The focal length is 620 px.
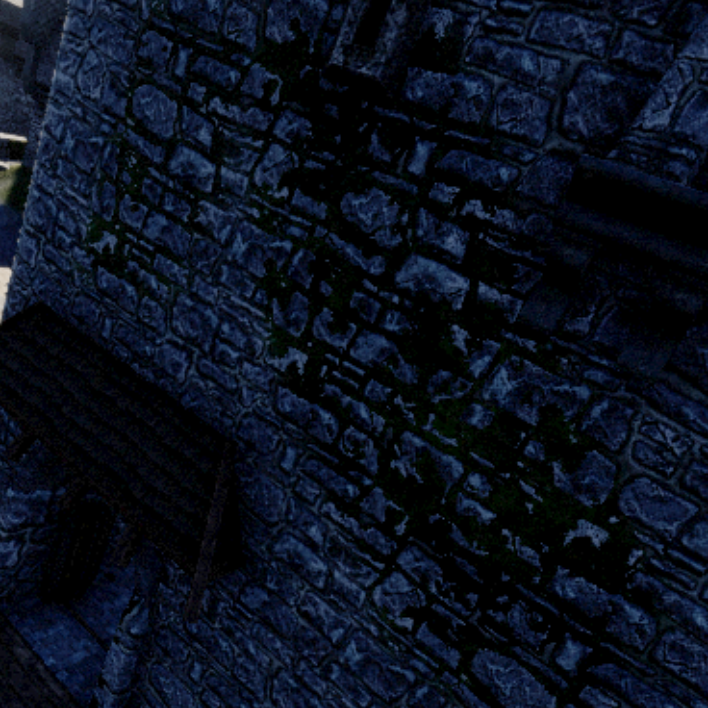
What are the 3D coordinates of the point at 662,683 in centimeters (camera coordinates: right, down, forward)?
(266, 288, 538)

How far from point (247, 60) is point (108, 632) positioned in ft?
32.1

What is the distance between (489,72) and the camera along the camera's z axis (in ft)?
20.0

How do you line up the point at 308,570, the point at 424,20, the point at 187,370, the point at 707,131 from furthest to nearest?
the point at 187,370
the point at 308,570
the point at 424,20
the point at 707,131

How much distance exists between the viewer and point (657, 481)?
214 inches

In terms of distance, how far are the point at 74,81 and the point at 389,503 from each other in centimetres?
731

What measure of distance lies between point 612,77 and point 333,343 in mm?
3411

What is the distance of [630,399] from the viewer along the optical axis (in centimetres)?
553

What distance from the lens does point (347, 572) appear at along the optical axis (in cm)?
682

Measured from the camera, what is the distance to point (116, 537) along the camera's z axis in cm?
1256

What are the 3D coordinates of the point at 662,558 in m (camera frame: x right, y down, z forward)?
(2.60, 1.77, 5.40)

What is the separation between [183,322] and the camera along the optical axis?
25.9ft

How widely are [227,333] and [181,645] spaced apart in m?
4.44

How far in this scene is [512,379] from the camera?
5982mm

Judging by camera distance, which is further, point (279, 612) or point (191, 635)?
point (191, 635)

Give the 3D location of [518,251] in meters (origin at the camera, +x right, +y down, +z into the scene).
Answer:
(1.47, -0.91, 5.96)

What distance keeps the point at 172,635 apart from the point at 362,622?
3.17 m

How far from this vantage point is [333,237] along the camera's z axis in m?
6.86

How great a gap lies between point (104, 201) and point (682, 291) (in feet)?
23.4

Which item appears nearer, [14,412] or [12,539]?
[14,412]

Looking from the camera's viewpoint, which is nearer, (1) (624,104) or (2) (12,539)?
(1) (624,104)

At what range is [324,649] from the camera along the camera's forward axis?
6.97 meters

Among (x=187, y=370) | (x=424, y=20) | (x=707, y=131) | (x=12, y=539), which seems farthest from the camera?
(x=12, y=539)
